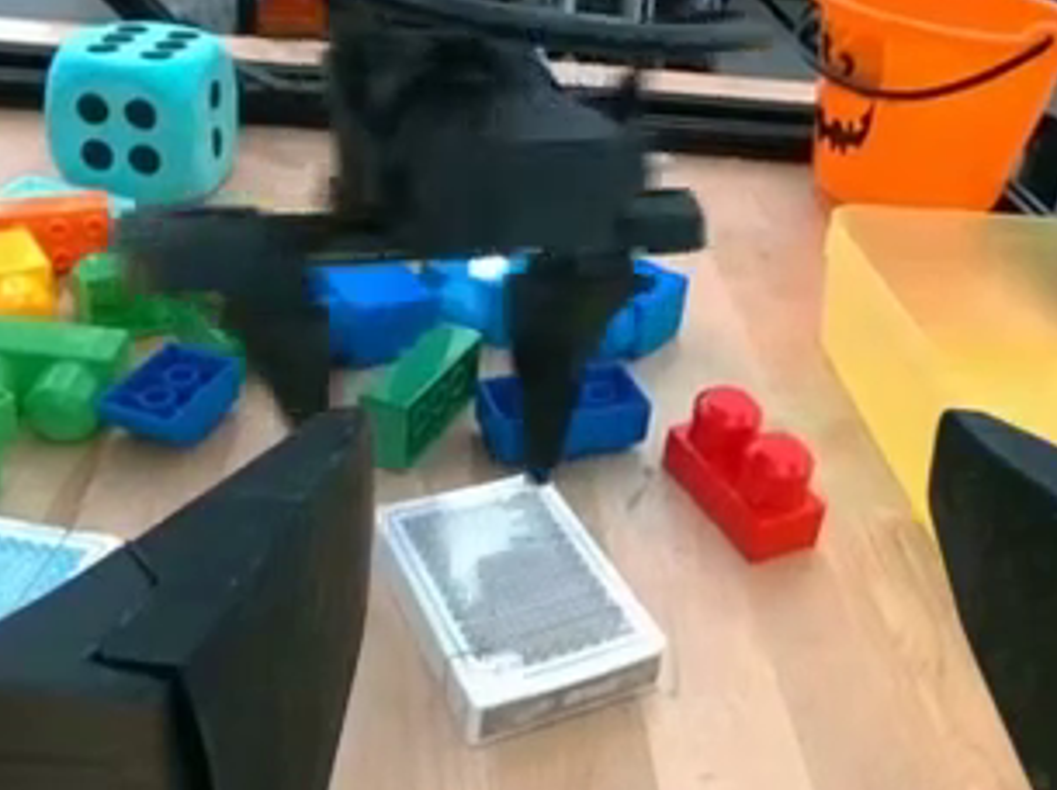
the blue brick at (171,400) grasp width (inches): 1.6
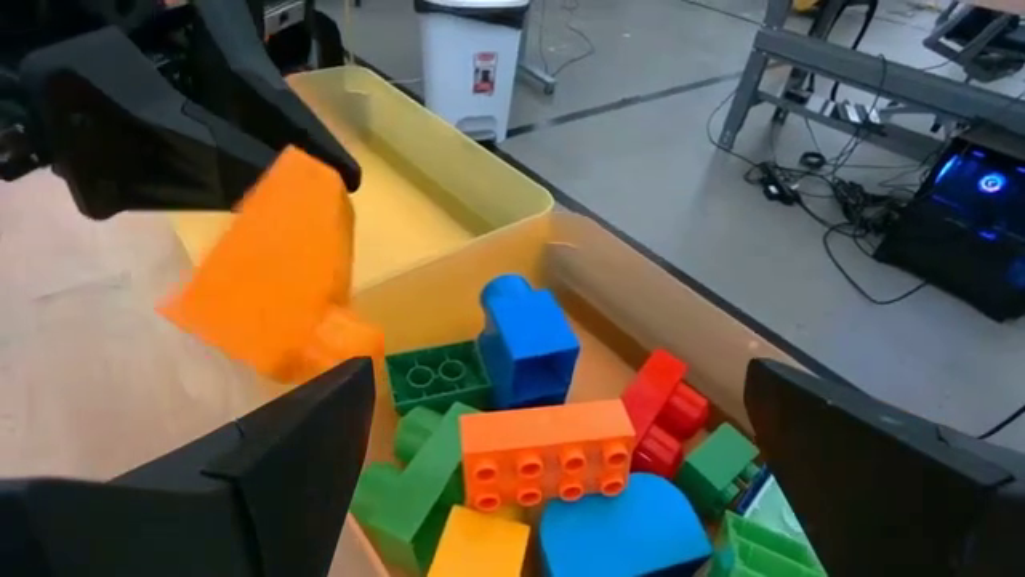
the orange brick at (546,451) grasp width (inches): 1.3
